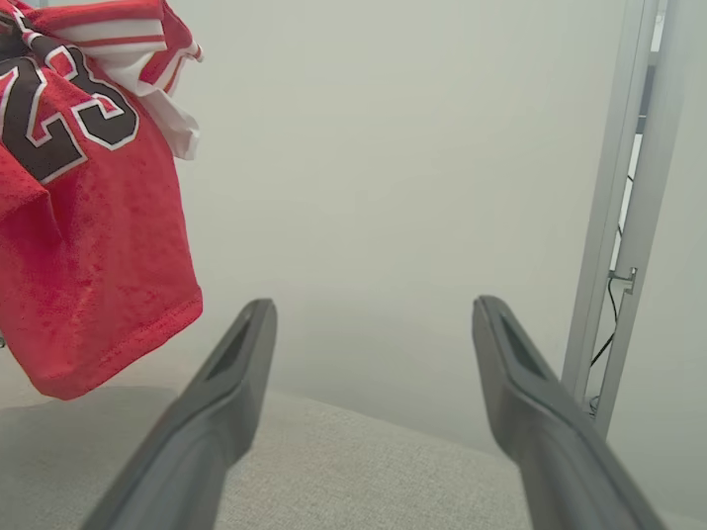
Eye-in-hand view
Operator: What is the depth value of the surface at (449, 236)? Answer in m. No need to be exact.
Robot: 0.67
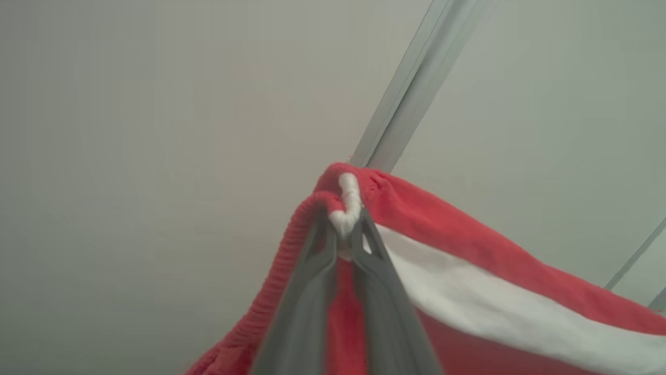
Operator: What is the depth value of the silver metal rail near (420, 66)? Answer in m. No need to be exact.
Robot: 0.37
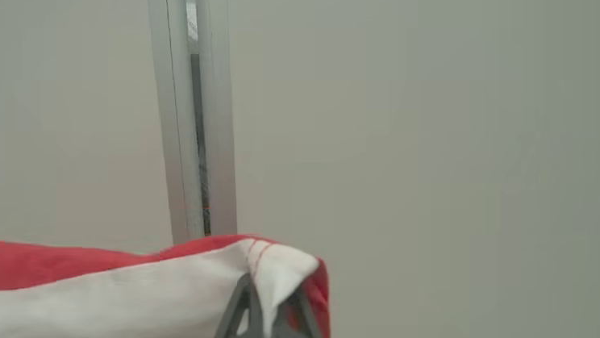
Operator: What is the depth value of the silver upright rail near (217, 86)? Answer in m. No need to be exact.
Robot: 0.44
